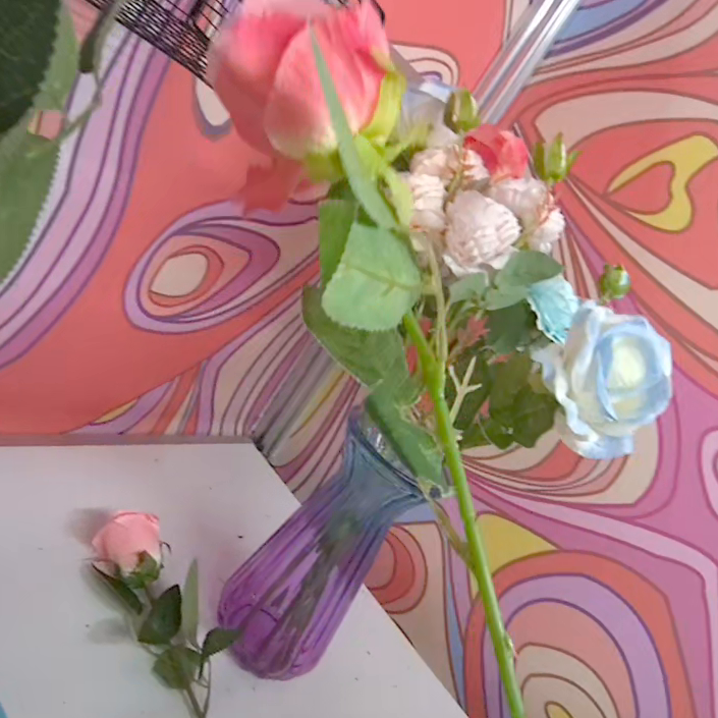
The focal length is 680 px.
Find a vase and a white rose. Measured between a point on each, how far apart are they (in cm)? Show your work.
Vase: at (293, 587), depth: about 57.2 cm
White rose: at (483, 230), depth: about 50.5 cm
Offset across the image: about 30.1 cm
Depth offset = 57.2 - 50.5 = 6.7 cm
Straight-line distance = sqrt(offset across the image^2 + depth offset^2) = sqrt(30.1^2 + 6.7^2) = 30.8 cm
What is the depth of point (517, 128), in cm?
80.8
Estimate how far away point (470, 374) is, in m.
0.468
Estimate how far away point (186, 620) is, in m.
0.550
